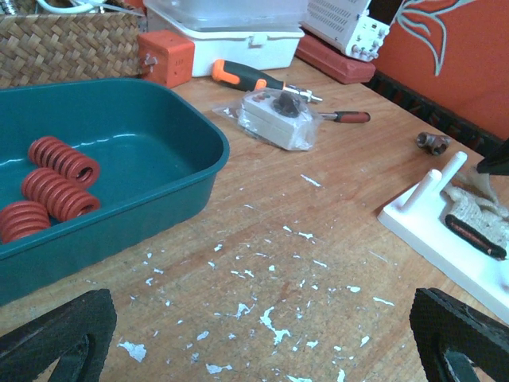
> distance left right from fingers to the large red spring @ column 48, row 151? In millimeters, please. No need to be exact. Tell me briefly.
Roughly 182 millimetres to the left.
> Which way must you shift to be aligned with the glossy teal plastic tray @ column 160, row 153: left or right? Tell me briefly.
Left for the glossy teal plastic tray.
> How far must I push the gripper forward so the fingertips line up with the large red spring @ column 48, row 151? In millimeters, please. No need to be exact. Tell me briefly.
Something like 177 millimetres.
> Distance the end effector must still advance to come level with the glossy teal plastic tray? In millimeters, please. No need to be exact. Tell me briefly.
Roughly 247 millimetres ahead of the tips.
